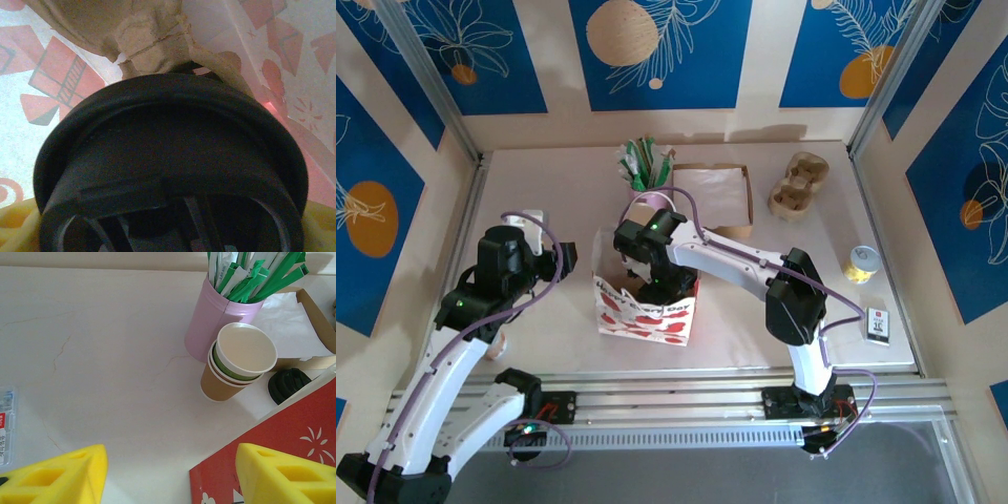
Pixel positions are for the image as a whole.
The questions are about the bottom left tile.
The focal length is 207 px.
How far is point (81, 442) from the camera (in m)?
0.32
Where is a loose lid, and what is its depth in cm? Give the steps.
Position in the image: (289, 386)
Edge pixels: (270, 394), (301, 371)
Size in pixels = sqrt((301 - 270)**2 + (394 - 371)**2) = 39 px
True size ~ 8.0 cm
Distance = focal length * true size / size in pixels = 207 * 8.0 / 39 = 42.5 cm
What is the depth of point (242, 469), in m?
0.09
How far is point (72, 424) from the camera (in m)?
0.33
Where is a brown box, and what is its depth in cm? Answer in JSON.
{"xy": [315, 315], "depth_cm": 49.6}
